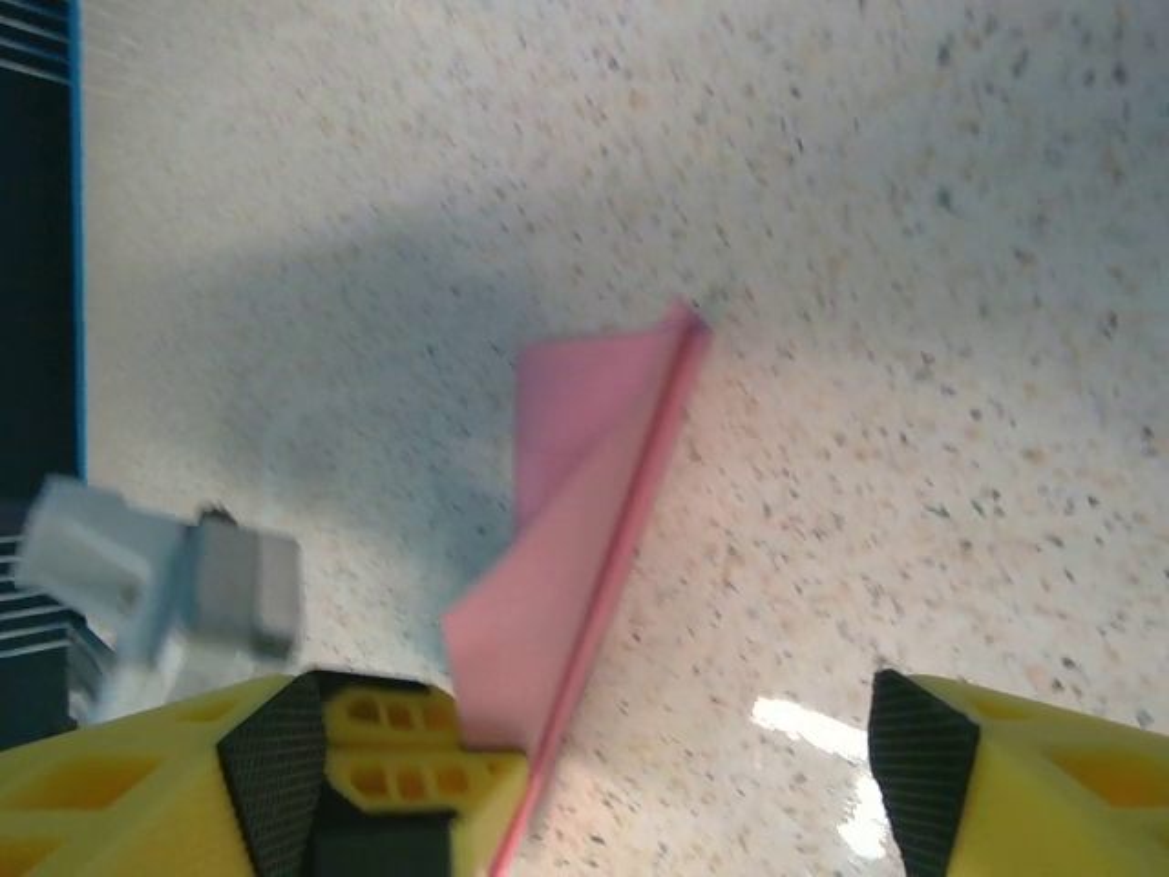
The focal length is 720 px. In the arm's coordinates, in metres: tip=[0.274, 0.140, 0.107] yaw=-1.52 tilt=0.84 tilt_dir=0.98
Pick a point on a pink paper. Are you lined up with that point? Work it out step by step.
Pink paper: pixel (598, 410)
Where the gripper would land, going straight down: (880, 590)
Error right in the image ≈ -0.087 m
Error up in the image ≈ 0.045 m
Image right, in the arm's axes = (cos(yaw), sin(yaw)) = (cos(-1.52), sin(-1.52)) = (0.051, -0.999)
Image up, in the arm's axes = (-sin(yaw), cos(yaw)) = (0.999, 0.051)
Move = error right × image right + error up × image up = -0.087 × (0.051, -0.999) + 0.045 × (0.999, 0.051) = (0.041, 0.089) m
Target = tip + move = (0.274, 0.140) + (0.041, 0.089) = (0.315, 0.229) m
Length of the move = √(0.041² + 0.089²) = 0.098 m
Lined up (within 0.02 m)? 0.098 ≥ 0.02, so no
